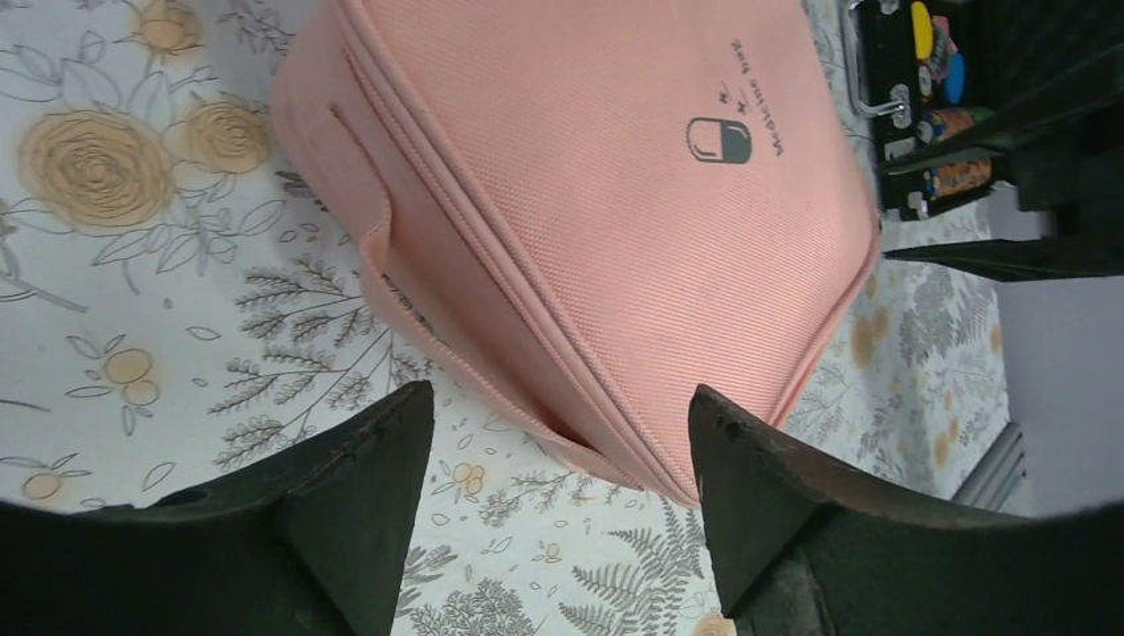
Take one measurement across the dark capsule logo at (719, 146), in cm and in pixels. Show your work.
Physical size ≈ 1.7 cm
Edge pixels: (719, 119), (719, 162)
Size in the image = 162 − 119 = 43 px
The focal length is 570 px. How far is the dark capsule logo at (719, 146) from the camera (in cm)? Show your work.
Depth = focal length × physical size / size in the image = 570 × 1.7 / 43 = 22.5 cm
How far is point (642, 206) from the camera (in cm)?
19.1
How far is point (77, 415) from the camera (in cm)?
18.3
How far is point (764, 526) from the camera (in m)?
0.090
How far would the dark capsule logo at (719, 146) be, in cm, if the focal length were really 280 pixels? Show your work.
Depth = focal length × physical size / size in the image = 280 × 1.7 / 43 = 11.1 cm
